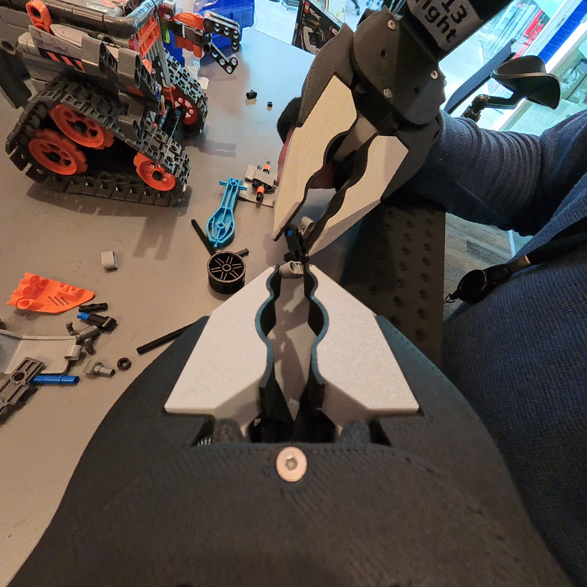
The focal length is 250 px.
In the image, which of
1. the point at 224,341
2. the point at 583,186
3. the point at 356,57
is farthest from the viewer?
the point at 583,186

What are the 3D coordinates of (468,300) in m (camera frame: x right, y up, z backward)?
(0.163, -0.006, -0.230)

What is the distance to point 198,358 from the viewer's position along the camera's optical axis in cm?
7.7

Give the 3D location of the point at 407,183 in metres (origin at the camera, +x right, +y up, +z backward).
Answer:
(0.132, 0.128, -0.286)

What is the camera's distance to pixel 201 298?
0.201 meters

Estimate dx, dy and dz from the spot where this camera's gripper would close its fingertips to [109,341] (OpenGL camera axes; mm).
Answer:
(-127, -49, -19)

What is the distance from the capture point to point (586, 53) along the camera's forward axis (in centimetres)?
258.4

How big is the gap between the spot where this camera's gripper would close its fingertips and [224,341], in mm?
79

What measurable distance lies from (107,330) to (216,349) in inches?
5.58

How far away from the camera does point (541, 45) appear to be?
9.324ft

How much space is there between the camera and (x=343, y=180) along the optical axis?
0.616 feet

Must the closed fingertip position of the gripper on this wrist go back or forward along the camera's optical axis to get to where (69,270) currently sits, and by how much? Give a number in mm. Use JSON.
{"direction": "forward", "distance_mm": 37}

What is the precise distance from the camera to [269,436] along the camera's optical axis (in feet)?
0.527

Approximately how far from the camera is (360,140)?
0.579ft

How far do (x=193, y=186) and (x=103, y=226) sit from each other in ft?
0.300

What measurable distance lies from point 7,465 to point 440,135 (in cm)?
40.1

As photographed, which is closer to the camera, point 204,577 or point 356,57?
point 204,577

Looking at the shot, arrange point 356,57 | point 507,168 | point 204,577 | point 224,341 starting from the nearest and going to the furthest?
point 204,577, point 224,341, point 356,57, point 507,168

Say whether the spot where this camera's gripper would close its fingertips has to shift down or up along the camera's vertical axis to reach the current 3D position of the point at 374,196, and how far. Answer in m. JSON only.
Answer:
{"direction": "up", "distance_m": 0.047}

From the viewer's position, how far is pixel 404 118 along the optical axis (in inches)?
6.24

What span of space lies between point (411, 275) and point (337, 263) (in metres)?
0.070

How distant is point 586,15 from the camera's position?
242.8 centimetres

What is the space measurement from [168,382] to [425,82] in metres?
0.224

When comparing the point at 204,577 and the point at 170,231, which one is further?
the point at 170,231

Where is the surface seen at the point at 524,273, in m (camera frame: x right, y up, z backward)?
(0.180, 0.015, -0.192)

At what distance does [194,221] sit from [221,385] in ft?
0.654

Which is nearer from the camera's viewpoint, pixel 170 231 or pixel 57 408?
pixel 57 408
